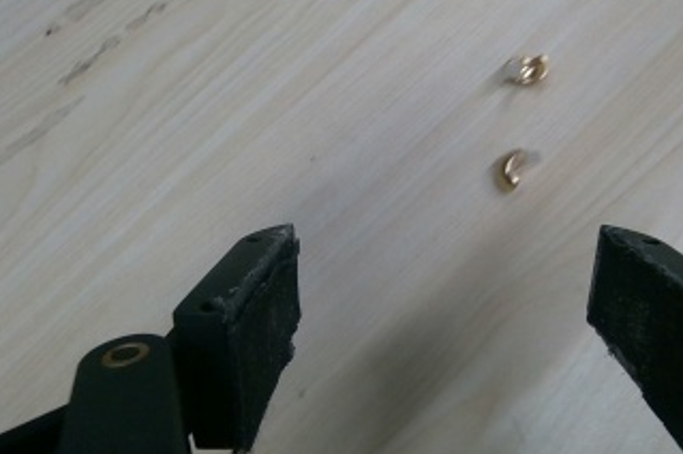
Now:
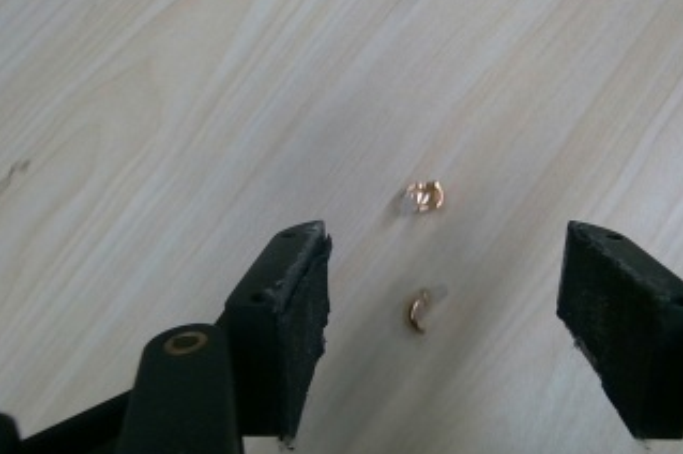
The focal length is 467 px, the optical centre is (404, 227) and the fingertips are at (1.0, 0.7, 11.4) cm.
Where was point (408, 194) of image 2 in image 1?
[512, 68]
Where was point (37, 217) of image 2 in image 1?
[164, 51]
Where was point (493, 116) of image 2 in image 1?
[602, 10]
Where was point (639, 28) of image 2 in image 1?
out of view
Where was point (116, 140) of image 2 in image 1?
out of view
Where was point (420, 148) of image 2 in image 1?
[527, 32]
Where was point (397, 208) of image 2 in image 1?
[499, 80]
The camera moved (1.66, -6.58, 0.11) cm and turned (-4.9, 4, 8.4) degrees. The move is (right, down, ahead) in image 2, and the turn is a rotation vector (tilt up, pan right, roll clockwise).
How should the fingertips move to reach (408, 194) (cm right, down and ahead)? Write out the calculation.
Match in image 1: (512, 68)
Lens distortion: small
With the camera's turn undone = (512, 68) rotated by (4.9, -4, -8.4) degrees = (454, 12)
Disparity in y = 12 - 194 = -182 px
Pixels from centre = 12 - 227 = -215 px
Depth = (focal length * move down - pixels from centre * move ahead) / disparity = (467 * (-6.58) - (-215) * 0.11) / (-182) = (-3072.86 - (-23.65)) / (-182) = -3049.21 / (-182) = 16.8 cm
Right of the camera = (x - centre x) * depth / focal length = (408 - 404) * 16.8 / 467 = 0.1 cm
Down from the camera = (y - centre y) * depth / focal length = (194 - 227) * 16.8 / 467 = -1.2 cm
Offset = (right, down, depth) - fingertips = (0.1, -1.2, 16.8) - (1.0, 0.7, 11.4) = (-0.9, -1.9, 5.4) cm
Is that point where the fingertips would close? no
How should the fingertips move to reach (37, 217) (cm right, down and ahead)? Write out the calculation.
Match in image 1: (164, 51)
Lens distortion: small
With the camera's turn undone = (164, 51) rotated by (4.9, -4, -8.4) degrees = (83, 38)
Disparity in y = 38 - 217 = -179 px
Pixels from centre = 38 - 227 = -189 px
Depth = (focal length * move down - pixels from centre * move ahead) / disparity = (467 * (-6.58) - (-189) * 0.11) / (-179) = (-3072.86 - (-20.79)) / (-179) = -3052.07 / (-179) = 17.1 cm
Right of the camera ≈ -13.7 cm
Down from the camera ≈ -0.4 cm
Offset = (right, down, depth) - fingertips = (-13.7, -0.4, 17.1) - (1.0, 0.7, 11.4) = (-14.7, -1.1, 5.7) cm
Is that point where the fingertips would close? no
